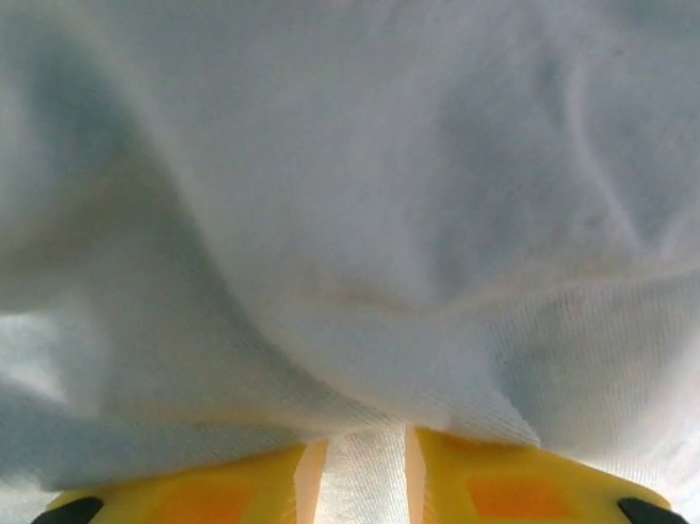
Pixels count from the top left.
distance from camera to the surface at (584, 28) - 6.8 cm
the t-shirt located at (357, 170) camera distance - 6.9 cm
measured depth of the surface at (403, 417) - 8.4 cm
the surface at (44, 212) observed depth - 6.4 cm
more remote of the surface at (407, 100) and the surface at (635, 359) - the surface at (635, 359)
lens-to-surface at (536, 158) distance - 7.4 cm
